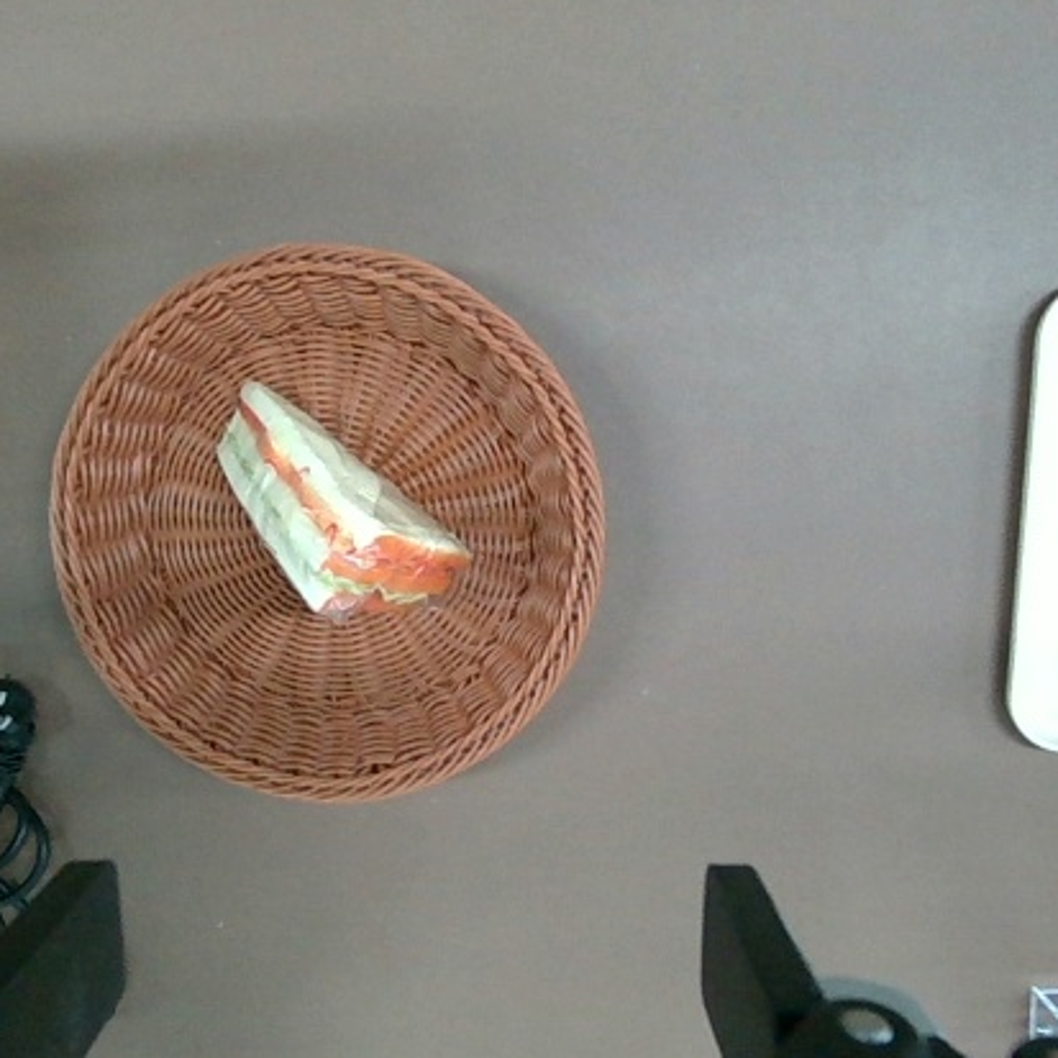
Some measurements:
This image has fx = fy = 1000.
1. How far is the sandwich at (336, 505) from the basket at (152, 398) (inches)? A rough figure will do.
6
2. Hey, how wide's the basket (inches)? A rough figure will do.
12
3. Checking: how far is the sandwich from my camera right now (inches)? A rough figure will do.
18
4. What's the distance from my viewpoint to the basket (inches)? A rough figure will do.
21
